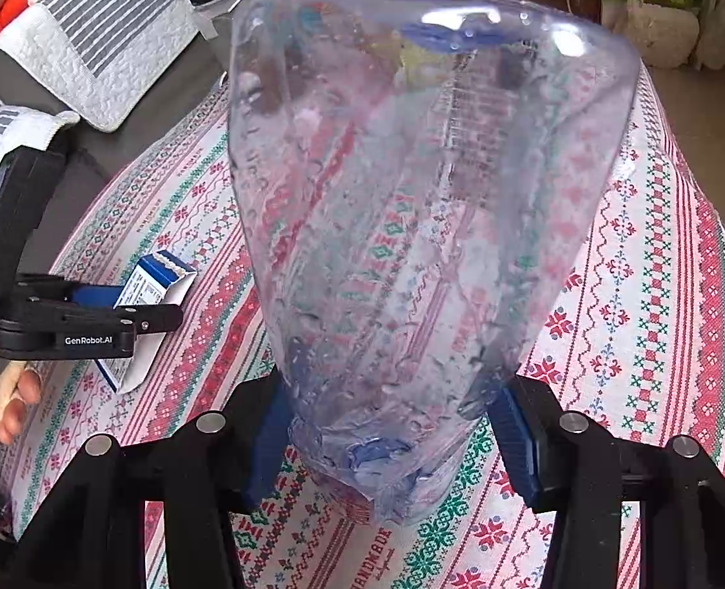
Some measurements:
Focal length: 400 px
- camera to pixel (496, 410) distance pls
In inches, please. Digits only.
= 3.8
- Given pixel (683, 163) and pixel (367, 442), return the one closer to the camera.
= pixel (367, 442)
- Range to pixel (166, 373)? In inches, please. Digits only.
= 10.1
- Camera-to-pixel (614, 511) range? In inches, please. Digits only.
= 1.9
